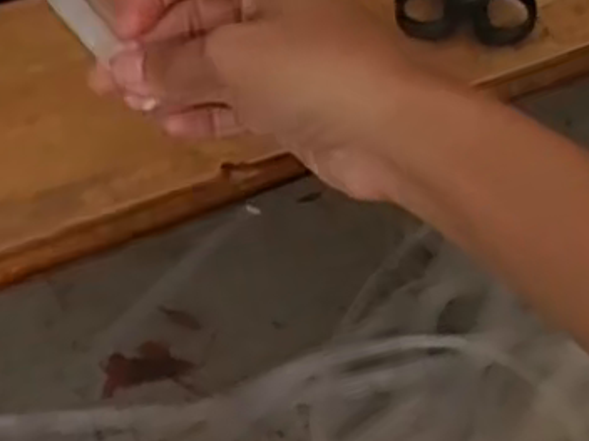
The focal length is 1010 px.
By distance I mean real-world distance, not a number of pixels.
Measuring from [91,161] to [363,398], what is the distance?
0.597 feet

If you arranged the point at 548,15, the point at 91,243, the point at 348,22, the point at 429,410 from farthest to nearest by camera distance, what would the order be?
the point at 548,15
the point at 91,243
the point at 429,410
the point at 348,22

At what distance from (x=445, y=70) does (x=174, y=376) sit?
0.227m

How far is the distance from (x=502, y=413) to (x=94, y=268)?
0.185 metres

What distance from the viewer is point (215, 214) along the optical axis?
454mm

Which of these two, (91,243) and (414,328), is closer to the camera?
(414,328)

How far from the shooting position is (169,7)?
0.356 m

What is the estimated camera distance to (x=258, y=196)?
0.461m

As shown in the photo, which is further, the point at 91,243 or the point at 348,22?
the point at 91,243

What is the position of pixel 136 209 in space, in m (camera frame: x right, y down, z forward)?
(-0.068, -0.005, 0.452)

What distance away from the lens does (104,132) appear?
1.567ft

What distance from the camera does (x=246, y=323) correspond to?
1.327ft

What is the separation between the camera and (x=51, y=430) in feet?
1.200

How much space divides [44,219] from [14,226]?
0.012m

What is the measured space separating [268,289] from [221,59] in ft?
0.439

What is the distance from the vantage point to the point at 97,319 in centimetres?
41.0

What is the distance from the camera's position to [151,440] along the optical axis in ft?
1.178

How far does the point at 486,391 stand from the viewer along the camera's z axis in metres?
0.349

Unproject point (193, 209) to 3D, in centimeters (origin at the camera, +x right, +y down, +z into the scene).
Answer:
(-4.4, -0.5, 45.5)

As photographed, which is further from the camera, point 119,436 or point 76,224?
point 76,224

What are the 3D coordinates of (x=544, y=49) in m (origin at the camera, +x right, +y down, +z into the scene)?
(0.134, -0.092, 0.535)

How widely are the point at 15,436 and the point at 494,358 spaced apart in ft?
0.560

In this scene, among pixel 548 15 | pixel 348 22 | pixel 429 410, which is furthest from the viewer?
pixel 548 15
